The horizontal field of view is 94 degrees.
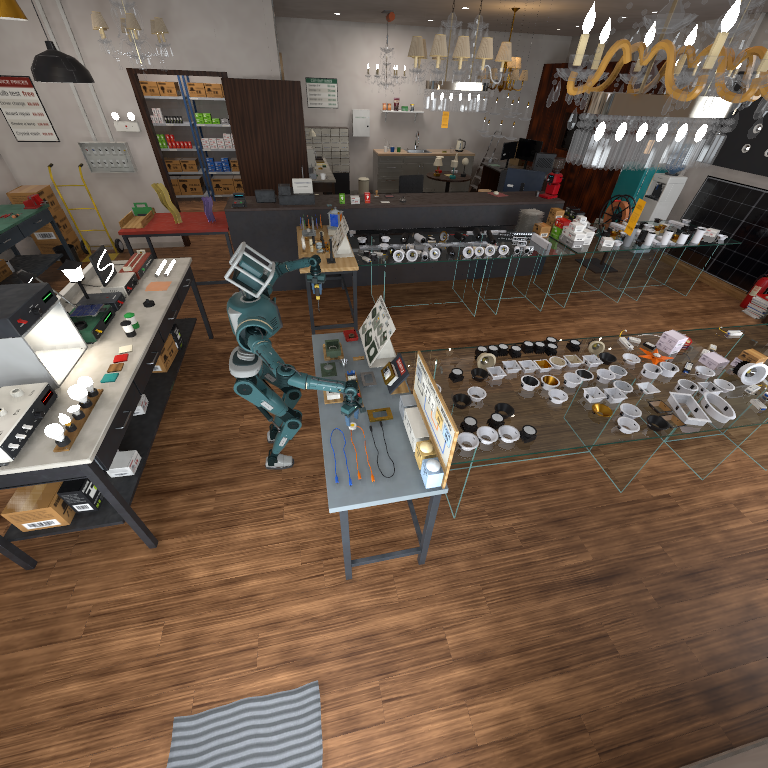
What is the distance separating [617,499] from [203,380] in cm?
344.8

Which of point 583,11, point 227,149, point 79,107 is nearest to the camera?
point 79,107

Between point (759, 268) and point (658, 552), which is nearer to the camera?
point (658, 552)

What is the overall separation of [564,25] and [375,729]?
368.97 inches

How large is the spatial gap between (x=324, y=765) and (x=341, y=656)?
366 millimetres

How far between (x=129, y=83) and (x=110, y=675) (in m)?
6.026

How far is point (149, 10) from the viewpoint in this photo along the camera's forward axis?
13.261 ft

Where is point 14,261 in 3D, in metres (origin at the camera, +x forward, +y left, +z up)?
(4.435, 4.591, 1.522)

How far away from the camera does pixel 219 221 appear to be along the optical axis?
4190mm

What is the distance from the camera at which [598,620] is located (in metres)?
1.895

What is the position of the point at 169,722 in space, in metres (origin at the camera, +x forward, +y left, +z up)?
(1.549, 0.931, -1.469)

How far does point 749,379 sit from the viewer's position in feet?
7.394

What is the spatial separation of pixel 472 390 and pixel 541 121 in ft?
28.767

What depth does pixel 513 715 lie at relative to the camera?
160.1 cm

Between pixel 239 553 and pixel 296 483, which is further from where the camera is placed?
pixel 296 483

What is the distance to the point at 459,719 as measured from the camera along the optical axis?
5.201ft

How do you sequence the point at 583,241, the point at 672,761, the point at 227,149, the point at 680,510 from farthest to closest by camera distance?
1. the point at 227,149
2. the point at 583,241
3. the point at 680,510
4. the point at 672,761

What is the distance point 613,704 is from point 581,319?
12.278 ft

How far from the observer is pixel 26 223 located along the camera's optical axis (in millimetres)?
3978

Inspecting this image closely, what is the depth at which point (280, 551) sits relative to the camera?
83.30 inches

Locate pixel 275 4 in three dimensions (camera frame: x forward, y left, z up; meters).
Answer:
(5.254, 1.597, 5.586)

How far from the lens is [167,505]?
2315 mm

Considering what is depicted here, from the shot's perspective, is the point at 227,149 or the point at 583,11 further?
the point at 227,149
